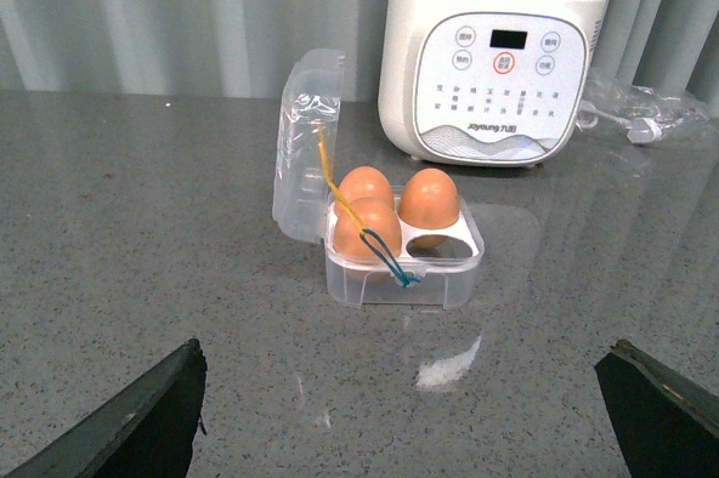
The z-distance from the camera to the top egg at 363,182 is 32.7 cm.
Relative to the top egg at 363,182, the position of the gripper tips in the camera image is lower.
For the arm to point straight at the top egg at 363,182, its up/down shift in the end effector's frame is 5.1 cm down.
